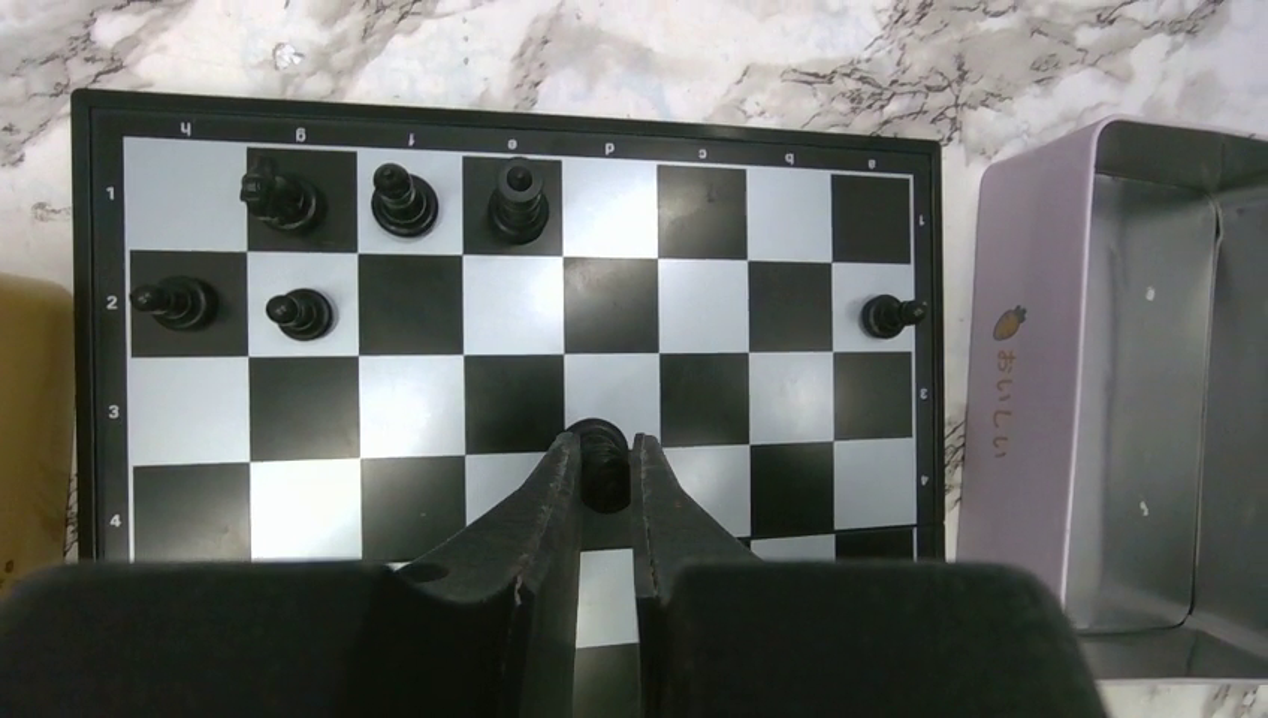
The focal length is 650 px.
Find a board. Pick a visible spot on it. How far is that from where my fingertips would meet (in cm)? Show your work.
Where the fingertips would meet: pixel (608, 448), depth ≈ 14.9 cm
Board: pixel (278, 449), depth ≈ 19.5 cm
Forward = object depth − fingertip depth = 19.5 − 14.9 = 4.6 cm
Right of the fingertips ≈ -10.2 cm
Down from the fingertips ≈ 0.6 cm
Straight-line distance = √(forward² + right² + down²) = √(4.6² + (-10.2)² + 0.6²) = 11.2 cm
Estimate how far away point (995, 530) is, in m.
0.239
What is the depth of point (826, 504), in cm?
22.9
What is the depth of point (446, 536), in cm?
20.4
